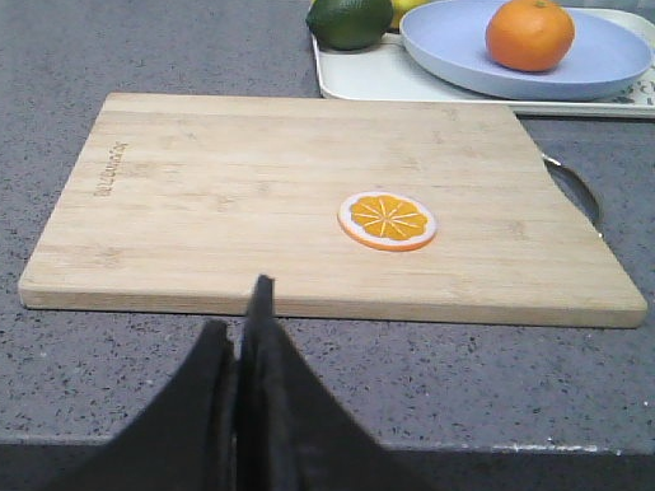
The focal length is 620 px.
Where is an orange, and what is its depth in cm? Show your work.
Location: (529, 33)
Endpoints: (489, 20), (570, 47)
Span in the image = sqrt((570 - 489)**2 + (47 - 20)**2) = 85 px
True span ~ 7.4 cm
Depth = focal length * true span / span in the image = 620 * 7.4 / 85 = 54.0 cm
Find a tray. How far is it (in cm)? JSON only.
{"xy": [350, 76], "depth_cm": 59.6}
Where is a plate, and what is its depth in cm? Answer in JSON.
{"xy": [453, 45], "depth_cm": 65.6}
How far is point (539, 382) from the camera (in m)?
0.303
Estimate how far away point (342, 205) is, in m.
0.386
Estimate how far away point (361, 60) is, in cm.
62.9
